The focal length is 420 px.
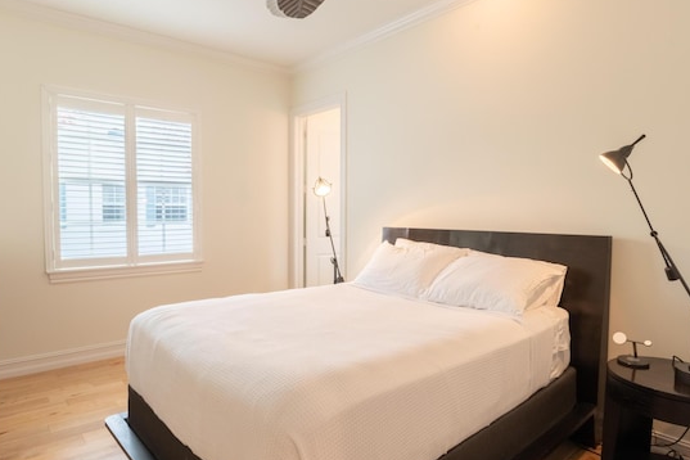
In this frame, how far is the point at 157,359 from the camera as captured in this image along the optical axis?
71.7 inches

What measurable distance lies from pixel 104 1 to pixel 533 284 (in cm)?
352

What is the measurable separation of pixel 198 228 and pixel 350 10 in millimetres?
2367

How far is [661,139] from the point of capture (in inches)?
87.7

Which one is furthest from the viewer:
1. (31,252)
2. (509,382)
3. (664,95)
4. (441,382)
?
(31,252)

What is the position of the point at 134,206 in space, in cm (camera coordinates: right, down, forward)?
(-188, -21, 374)

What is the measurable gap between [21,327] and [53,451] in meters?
1.47

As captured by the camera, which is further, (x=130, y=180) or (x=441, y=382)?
(x=130, y=180)

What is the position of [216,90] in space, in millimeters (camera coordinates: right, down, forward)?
(-1269, -1372, 4163)

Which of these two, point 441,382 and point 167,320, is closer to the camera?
point 441,382

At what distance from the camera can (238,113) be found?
4329 mm

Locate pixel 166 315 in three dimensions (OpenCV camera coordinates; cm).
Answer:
(-88, 42, 207)

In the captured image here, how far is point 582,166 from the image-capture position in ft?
8.25

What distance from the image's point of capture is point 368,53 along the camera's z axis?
12.4ft

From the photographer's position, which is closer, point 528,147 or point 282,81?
point 528,147

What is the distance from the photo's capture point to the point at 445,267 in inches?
109

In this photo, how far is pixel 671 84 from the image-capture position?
86.3 inches

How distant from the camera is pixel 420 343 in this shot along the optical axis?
1.70 meters

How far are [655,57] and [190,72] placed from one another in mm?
3585

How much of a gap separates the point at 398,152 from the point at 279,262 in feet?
6.39

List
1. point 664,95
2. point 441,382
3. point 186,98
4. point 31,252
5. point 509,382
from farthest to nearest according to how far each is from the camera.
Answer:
point 186,98 → point 31,252 → point 664,95 → point 509,382 → point 441,382

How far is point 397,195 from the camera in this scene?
11.7ft

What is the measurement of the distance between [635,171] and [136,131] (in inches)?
147
